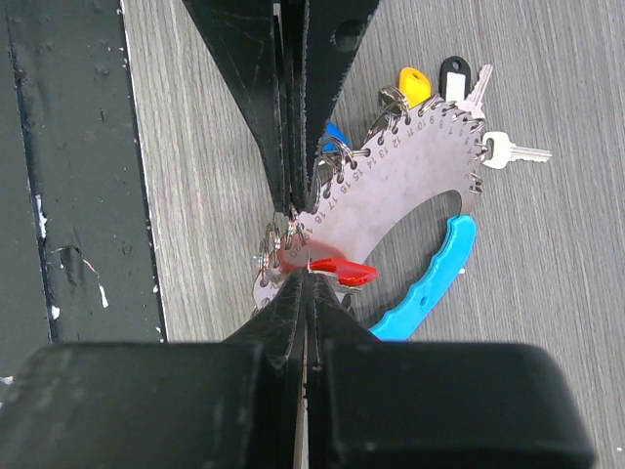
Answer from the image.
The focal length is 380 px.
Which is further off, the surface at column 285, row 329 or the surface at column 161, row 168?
The surface at column 161, row 168 lies farther out.
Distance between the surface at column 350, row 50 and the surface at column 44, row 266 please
About 8.4 inches, straight-line.
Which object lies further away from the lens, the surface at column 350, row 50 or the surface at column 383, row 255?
The surface at column 383, row 255 lies farther out.
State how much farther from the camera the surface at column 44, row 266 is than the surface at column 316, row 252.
It's 1.6 inches farther away.
